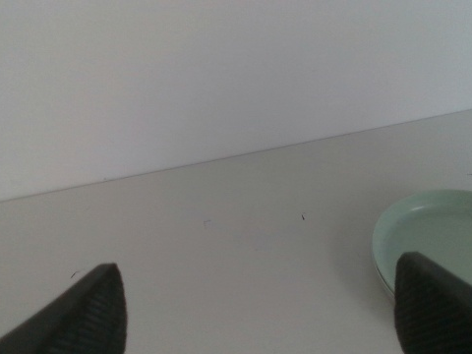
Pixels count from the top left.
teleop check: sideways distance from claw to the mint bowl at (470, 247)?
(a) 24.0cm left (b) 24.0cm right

(b) 24.0cm right

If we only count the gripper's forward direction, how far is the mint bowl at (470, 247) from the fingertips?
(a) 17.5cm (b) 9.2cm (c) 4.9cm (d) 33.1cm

(d) 33.1cm

